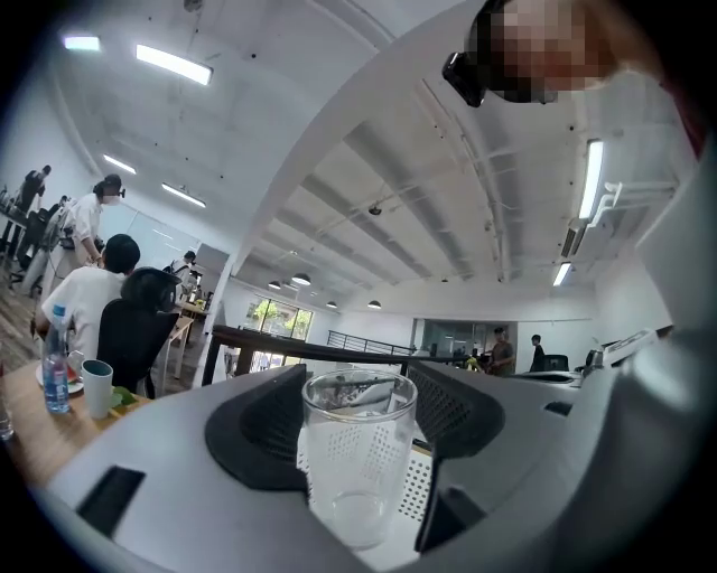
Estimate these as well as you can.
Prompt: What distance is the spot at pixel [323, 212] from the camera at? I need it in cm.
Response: 383.4cm

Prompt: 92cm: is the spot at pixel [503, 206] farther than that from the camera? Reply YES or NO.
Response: YES

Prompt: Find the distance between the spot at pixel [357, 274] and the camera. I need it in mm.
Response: 6854mm

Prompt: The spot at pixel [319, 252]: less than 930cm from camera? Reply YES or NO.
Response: YES

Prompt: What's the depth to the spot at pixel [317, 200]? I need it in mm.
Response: 3474mm

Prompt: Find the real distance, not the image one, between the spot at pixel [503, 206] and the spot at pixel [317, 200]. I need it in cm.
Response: 358.7cm

